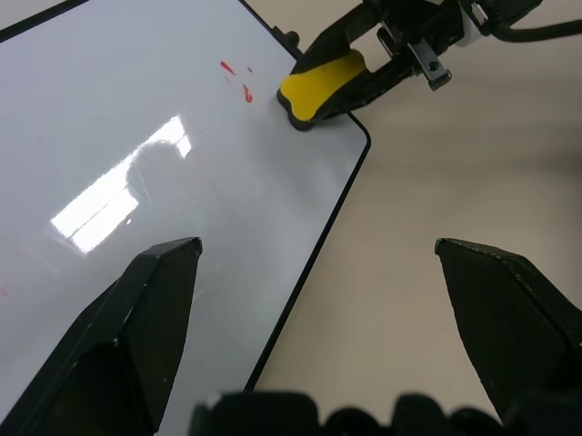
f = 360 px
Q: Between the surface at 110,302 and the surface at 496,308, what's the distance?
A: Best guess: 7.7 cm.
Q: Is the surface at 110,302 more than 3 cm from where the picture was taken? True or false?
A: true
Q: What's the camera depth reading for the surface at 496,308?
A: Roughly 7.6 cm from the viewpoint.
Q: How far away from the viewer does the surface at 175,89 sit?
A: The depth is 20.6 cm.
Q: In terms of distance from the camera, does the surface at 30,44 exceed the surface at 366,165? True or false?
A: false
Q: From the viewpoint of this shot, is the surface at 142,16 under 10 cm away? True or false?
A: false
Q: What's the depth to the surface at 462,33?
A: 20.5 cm from the camera.
